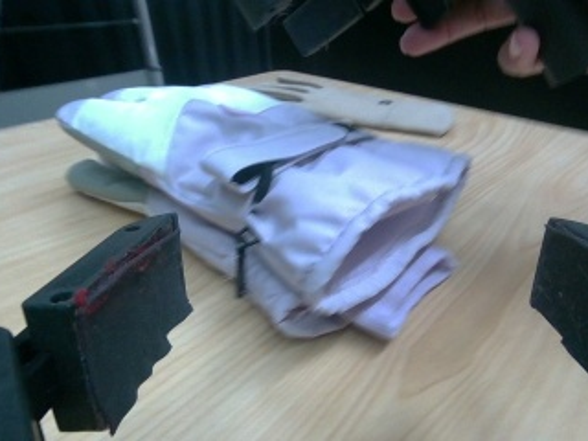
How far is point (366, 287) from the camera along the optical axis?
16.4 centimetres

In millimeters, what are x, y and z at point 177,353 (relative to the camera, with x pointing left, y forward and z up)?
(49, 173, -57)

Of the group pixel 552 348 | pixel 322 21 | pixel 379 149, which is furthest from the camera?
pixel 322 21

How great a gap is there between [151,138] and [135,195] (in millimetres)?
60

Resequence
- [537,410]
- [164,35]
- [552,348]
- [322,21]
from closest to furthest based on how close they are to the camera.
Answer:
[537,410]
[552,348]
[322,21]
[164,35]

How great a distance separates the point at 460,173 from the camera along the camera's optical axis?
7.64 inches

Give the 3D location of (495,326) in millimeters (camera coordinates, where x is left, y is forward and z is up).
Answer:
(-91, 174, -48)

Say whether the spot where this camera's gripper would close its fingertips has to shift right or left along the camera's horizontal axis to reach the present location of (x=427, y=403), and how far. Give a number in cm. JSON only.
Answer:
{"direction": "right", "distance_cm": 3.2}

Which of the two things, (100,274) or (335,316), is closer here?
(100,274)

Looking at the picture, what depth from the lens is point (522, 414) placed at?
13.9cm

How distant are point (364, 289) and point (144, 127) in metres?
0.148

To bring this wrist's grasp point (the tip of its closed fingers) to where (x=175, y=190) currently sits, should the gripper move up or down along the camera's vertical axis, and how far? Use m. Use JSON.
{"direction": "up", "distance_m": 0.023}

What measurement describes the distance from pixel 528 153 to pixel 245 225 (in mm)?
286

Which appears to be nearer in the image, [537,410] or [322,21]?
[537,410]

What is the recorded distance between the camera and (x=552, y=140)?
0.359 meters

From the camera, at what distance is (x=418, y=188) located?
0.170 m

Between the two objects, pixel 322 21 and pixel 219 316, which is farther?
pixel 322 21

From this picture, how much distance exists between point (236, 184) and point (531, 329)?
14.5cm

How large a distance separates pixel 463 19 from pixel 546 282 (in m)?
0.155

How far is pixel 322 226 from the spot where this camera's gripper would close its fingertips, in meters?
0.040

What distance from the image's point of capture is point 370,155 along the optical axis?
19.0 cm

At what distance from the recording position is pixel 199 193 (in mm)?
201

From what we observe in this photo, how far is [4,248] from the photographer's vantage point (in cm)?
24.7

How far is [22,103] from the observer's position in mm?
1423

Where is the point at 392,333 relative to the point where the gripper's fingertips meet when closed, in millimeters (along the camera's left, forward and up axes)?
(-24, 54, -40)

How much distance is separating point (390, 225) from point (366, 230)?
2.5 cm

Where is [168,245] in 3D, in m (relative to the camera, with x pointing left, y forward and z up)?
(0.027, 0.089, -0.005)
